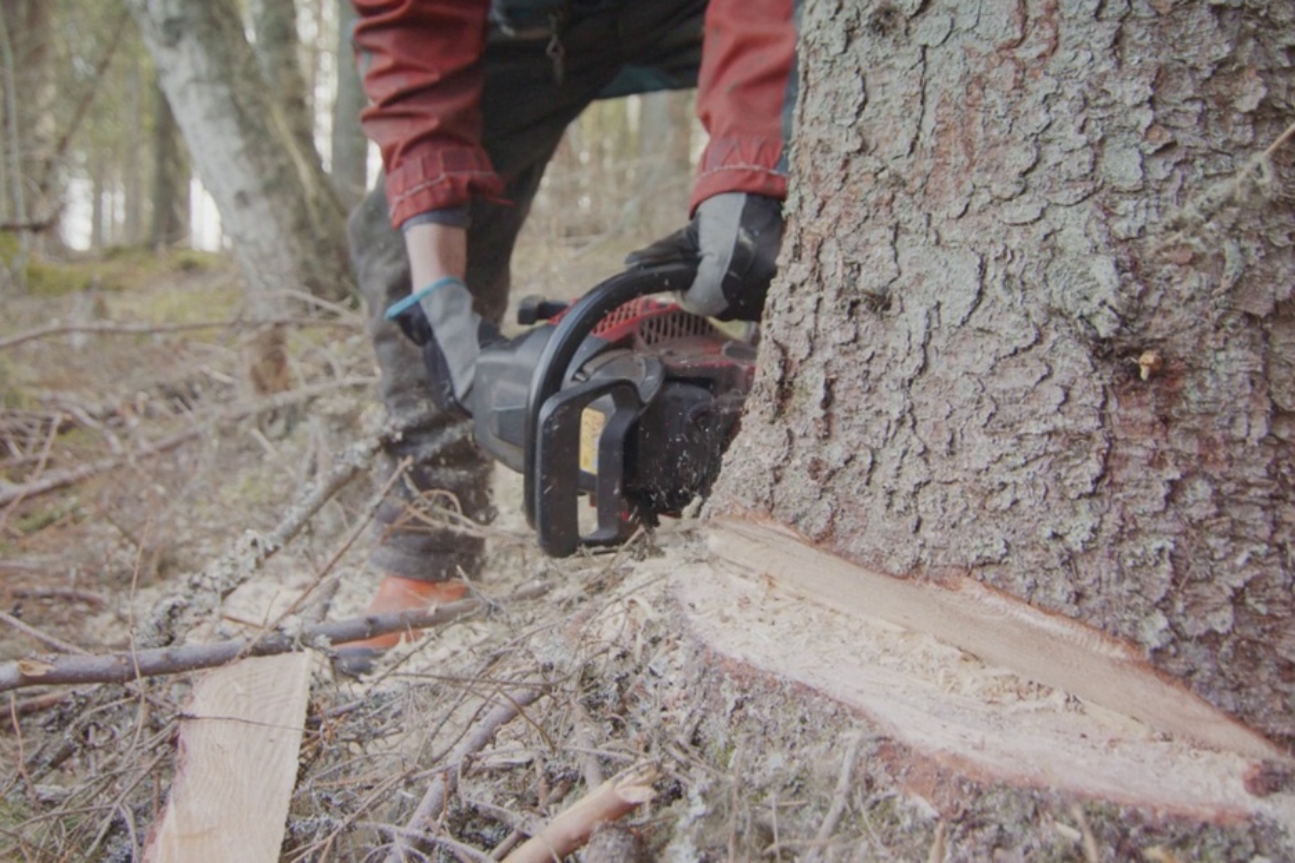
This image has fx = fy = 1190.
<question>depth of the small branch on ground located at x=180, y=659
In m, please. Roughly is fine. Digits only.</question>
<answer>1.23</answer>
<question>What is the distance between the camera and the dark glove located at x=724, y=253 (m)? Roughly is fine. Digits only.</question>
<answer>1.27</answer>
<question>How far away does the chainsaw engine housing located at x=610, y=414 sit from the point where this was shot (m)? Roughly is fine. Digits only.</question>
<answer>1.20</answer>
<question>What is the distance between the camera and point x=406, y=35 (m)? Roughly is fine. Digits only.</question>
<answer>1.67</answer>
